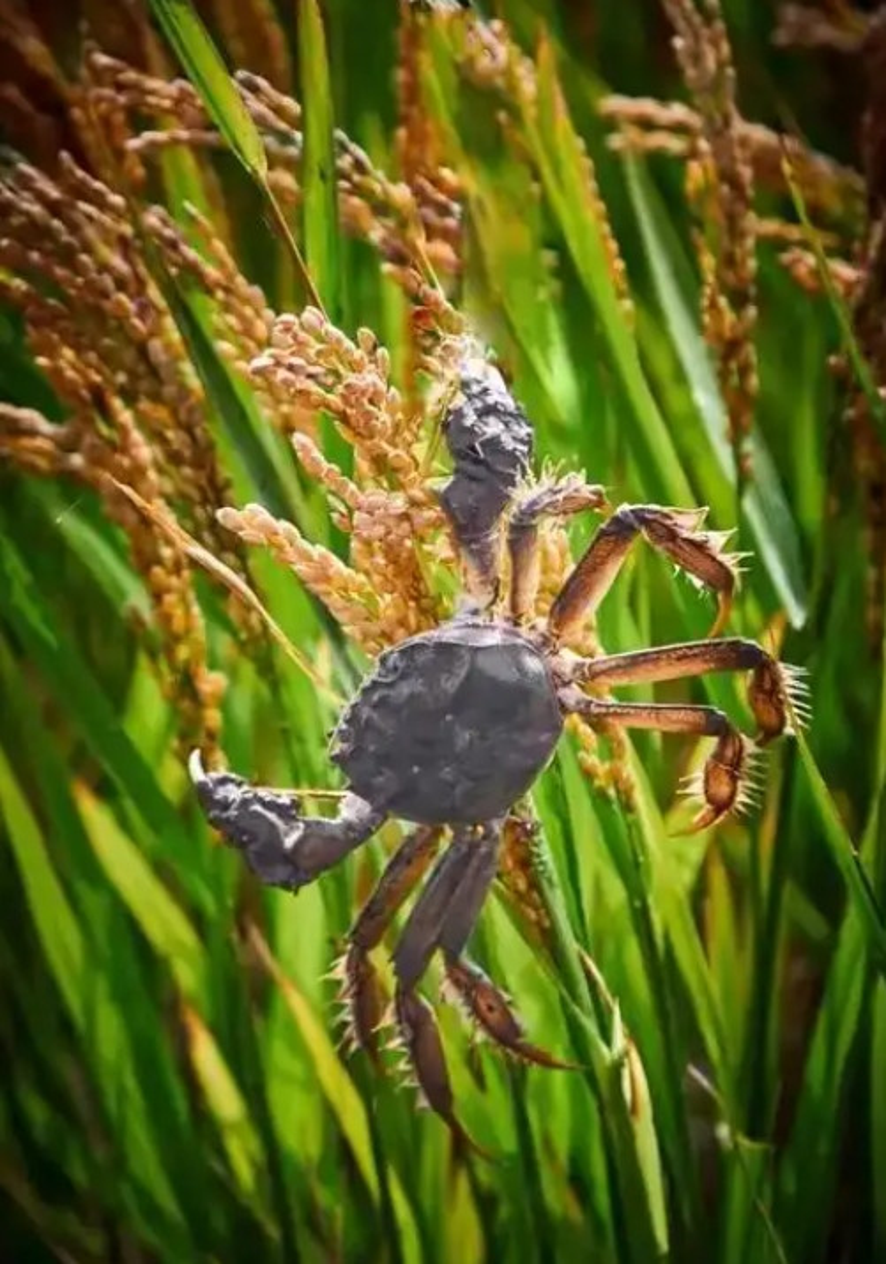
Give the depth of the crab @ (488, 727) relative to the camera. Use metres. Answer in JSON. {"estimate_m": 0.565}
